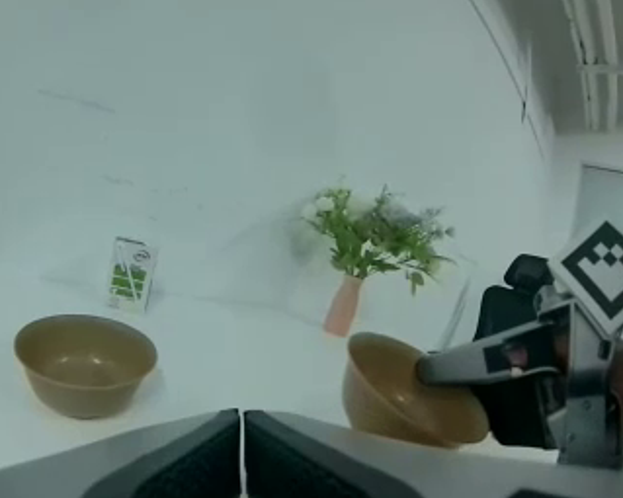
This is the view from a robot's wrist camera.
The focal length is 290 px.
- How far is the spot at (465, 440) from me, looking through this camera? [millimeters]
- The camera is 172 millimeters from the spot at (465, 440).
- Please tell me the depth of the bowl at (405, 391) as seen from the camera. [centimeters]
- It's about 23.7 centimeters away.
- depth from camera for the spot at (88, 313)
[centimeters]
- I'd estimate 32.1 centimeters.
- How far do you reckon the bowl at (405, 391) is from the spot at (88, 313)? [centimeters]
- Looks like 39.3 centimeters.
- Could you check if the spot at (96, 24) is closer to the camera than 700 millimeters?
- Yes.
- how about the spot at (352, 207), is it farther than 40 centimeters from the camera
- Yes.
